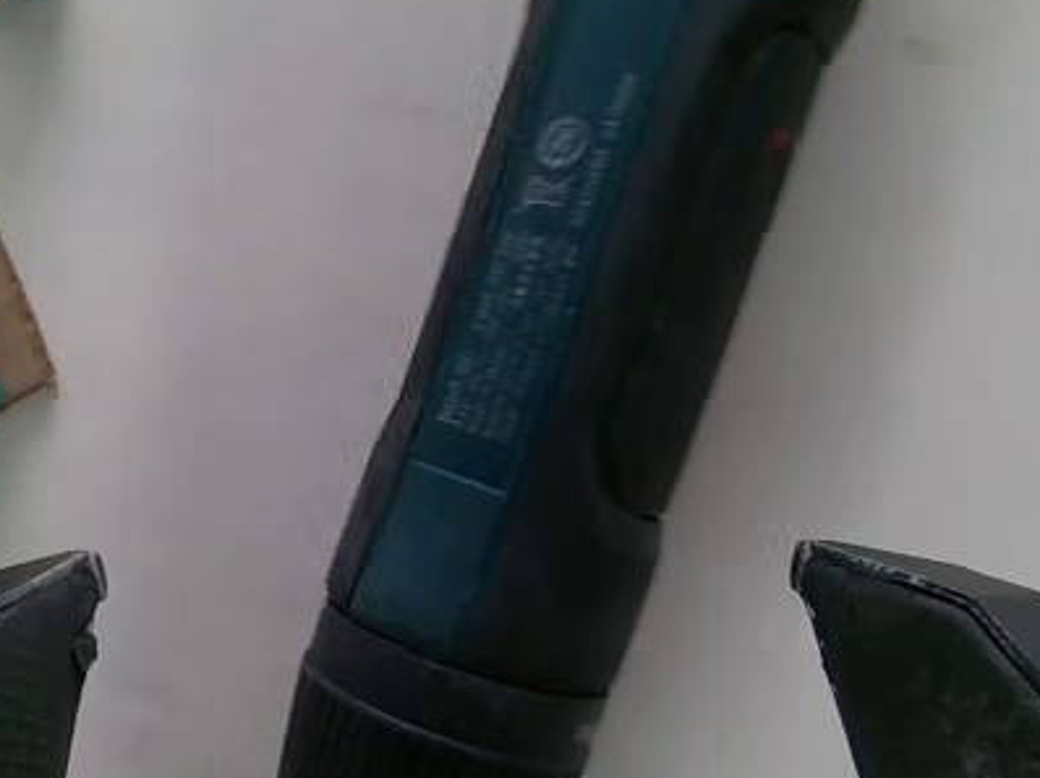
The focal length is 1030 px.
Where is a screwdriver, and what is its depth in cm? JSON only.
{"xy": [685, 16], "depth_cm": 10.9}
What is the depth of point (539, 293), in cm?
11.5
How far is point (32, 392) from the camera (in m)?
0.16
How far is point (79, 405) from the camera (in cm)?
15.4
